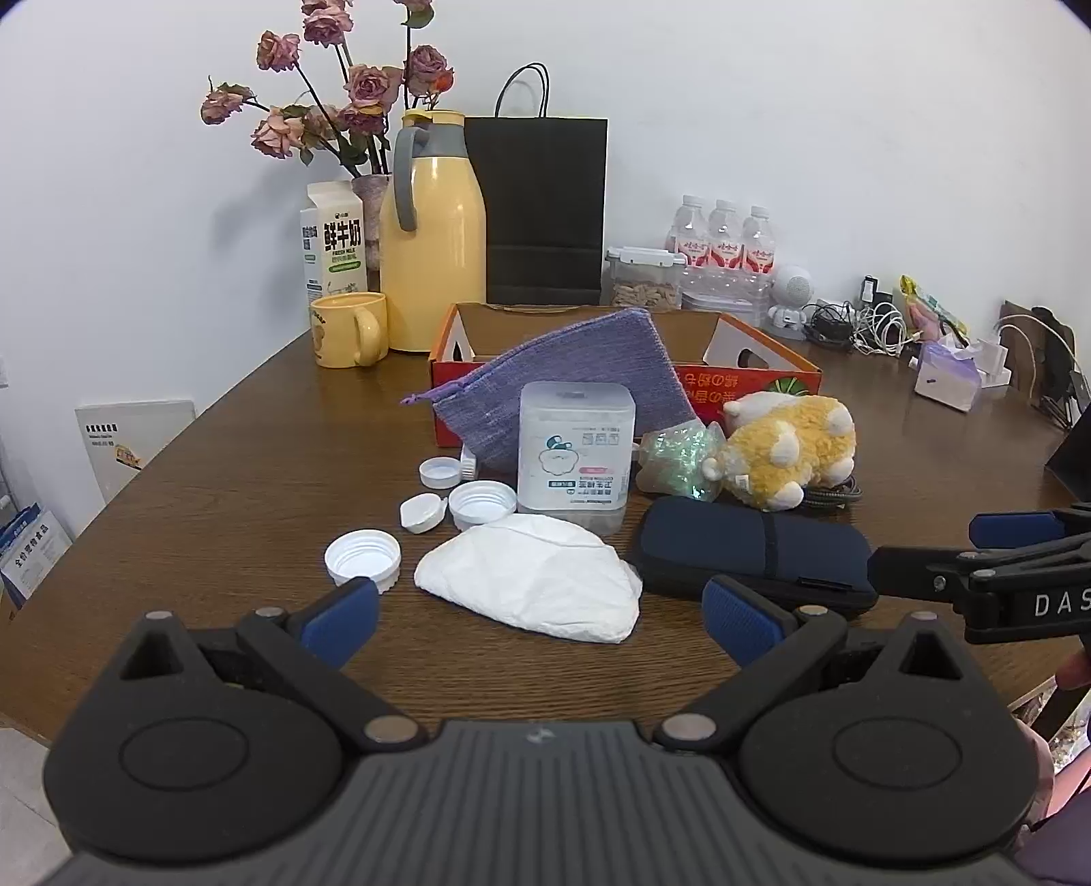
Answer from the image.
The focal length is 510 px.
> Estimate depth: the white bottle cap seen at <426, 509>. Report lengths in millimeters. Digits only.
302
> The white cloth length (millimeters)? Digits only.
108
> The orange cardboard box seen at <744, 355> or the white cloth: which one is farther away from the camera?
orange cardboard box
